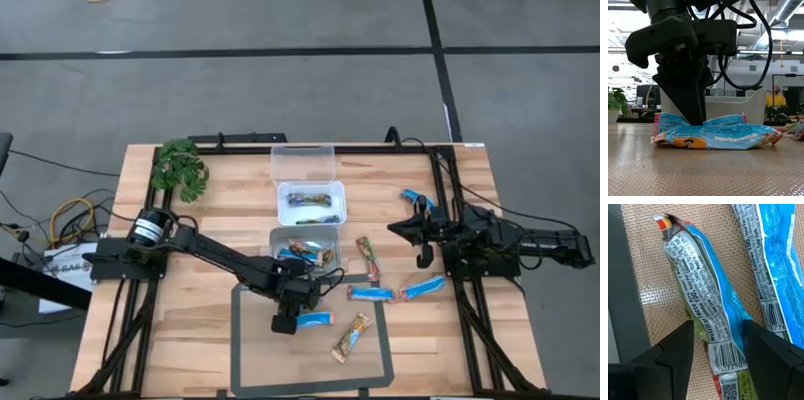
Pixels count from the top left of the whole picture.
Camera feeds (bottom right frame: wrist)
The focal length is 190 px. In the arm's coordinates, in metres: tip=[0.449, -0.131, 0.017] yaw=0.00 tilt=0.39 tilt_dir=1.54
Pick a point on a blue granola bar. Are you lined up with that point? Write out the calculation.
Blue granola bar: pixel (706, 300)
Where the gripper would land: (719, 329)
Gap right in the image ~ -0.008 m
Gap up in the image ~ 0.016 m
Image right, in the arm's axes = (cos(yaw), sin(yaw)) = (cos(0.00), sin(0.00)) = (1.000, 0.000)
Image up, in the arm's axes = (-sin(yaw), cos(yaw)) = (0.000, 1.000)
Move = gap right * image right + gap up * image up = -0.008 * (1.000, 0.000) + 0.016 * (0.000, 1.000) = (-0.008, 0.016) m
Target = tip + move = (0.449, -0.131) + (-0.008, 0.016) = (0.441, -0.115) m
Distance to move = sqrt((-0.008)**2 + 0.016**2) = 0.018 m
Lined up (within 0.02 m)? 0.018 < 0.02, so yes
